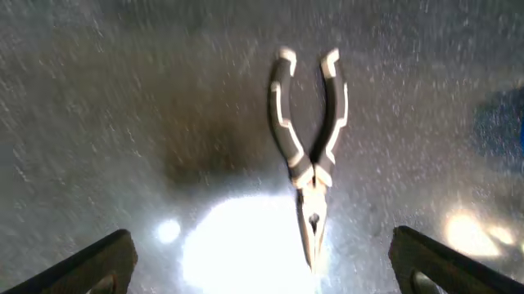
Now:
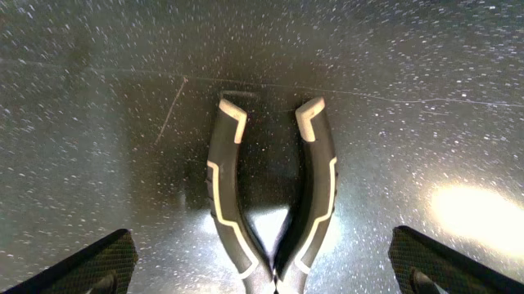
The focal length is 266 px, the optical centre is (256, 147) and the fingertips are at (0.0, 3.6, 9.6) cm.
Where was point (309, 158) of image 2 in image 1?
[331, 89]
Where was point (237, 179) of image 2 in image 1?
[289, 101]
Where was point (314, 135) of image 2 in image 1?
[335, 72]
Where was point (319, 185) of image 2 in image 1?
[339, 103]
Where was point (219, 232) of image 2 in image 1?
[274, 135]
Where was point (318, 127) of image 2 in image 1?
[337, 69]
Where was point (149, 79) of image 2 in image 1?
[235, 41]
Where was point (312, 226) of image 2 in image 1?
[336, 128]
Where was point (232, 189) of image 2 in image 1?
[288, 103]
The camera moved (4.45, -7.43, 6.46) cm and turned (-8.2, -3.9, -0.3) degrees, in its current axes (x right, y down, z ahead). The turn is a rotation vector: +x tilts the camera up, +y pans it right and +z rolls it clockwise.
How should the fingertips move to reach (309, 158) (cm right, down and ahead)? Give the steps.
Same point in image 1: (331, 89)
Lens distortion: small
With the camera's turn undone = (331, 89) rotated by (8.2, 3.9, 0.3) degrees = (355, 46)
Disparity in y = 46 − 158 = -112 px
Pixels from centre = 46 − 147 = -101 px
Depth = (focal length × move down − pixels from centre × move ahead) / disparity = (266 × (-7.43) − (-101) × 6.46) / (-112) = (-1976.38 − (-652.46)) / (-112) = -1323.92 / (-112) = 11.8 cm
Right of the camera = (x − centre x) × depth / focal length = (309 − 256) × 11.8 / 266 = 2.4 cm
Down from the camera = (y − centre y) × depth / focal length = (158 − 147) × 11.8 / 266 = 0.5 cm
Offset = (right, down, depth) − fingertips = (2.4, 0.5, 11.8) − (0.0, 3.6, 9.6) = (2.4, -3.1, 2.2) cm
Between the fingers? no
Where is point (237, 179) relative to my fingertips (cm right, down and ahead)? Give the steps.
Same point in image 1: (289, 101)
Lens distortion: small
With the camera's turn undone = (289, 101) rotated by (8.2, 3.9, 0.3) degrees = (310, 60)
Disparity in y = 60 − 179 = -119 px
Pixels from centre = 60 − 147 = -87 px
Depth = (focal length × move down − pixels from centre × move ahead) / disparity = (266 × (-7.43) − (-87) × 6.46) / (-119) = (-1976.38 − (-562.02)) / (-119) = -1414.36 / (-119) = 11.9 cm
Right of the camera = (x − centre x) × depth / focal length = (237 − 256) × 11.9 / 266 = -0.8 cm
Down from the camera = (y − centre y) × depth / focal length = (179 − 147) × 11.9 / 266 = 1.4 cm
Offset = (right, down, depth) − fingertips = (-0.8, 1.4, 11.9) − (0.0, 3.6, 9.6) = (-0.8, -2.2, 2.3) cm
Between the fingers? no
